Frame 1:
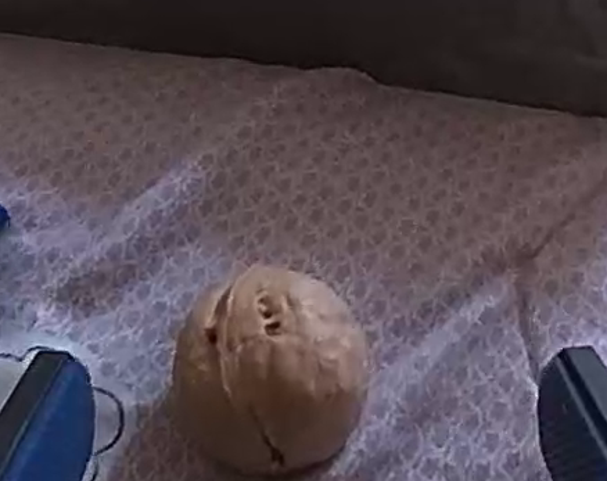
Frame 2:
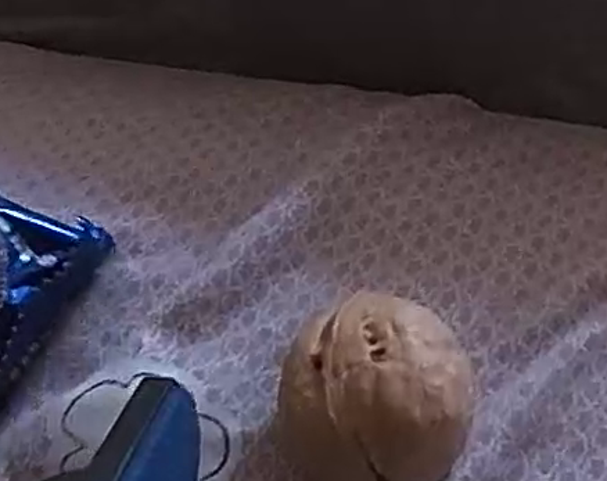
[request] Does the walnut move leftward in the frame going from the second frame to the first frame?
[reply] yes
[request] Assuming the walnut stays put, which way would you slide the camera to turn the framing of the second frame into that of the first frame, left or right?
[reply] right
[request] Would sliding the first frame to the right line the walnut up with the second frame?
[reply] yes
